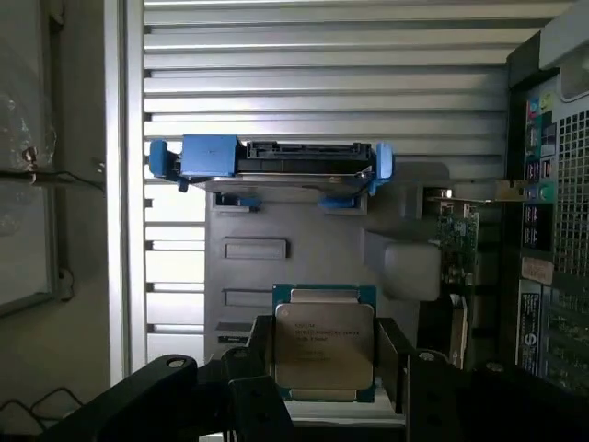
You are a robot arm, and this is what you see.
When you look at this photo, can you tell me which of the two, the cpu located at (323,343) or pixel (95,150), is positioned farther away from the camera that took it? Use a full sentence. Answer: Of the cpu located at (323,343) and pixel (95,150), the more distant from the viewpoint is pixel (95,150).
Work out how far the cpu located at (323,343) is from pixel (155,76). I need it in cm. Use a full sentence. Answer: Taking depth into account, the cpu located at (323,343) and pixel (155,76) are 30.8 cm apart.
I want to know how far the expansion card located at (457,242) is from the camera. I need it in cm. Use a full sentence. Answer: The expansion card located at (457,242) is at a depth of 26.4 cm.
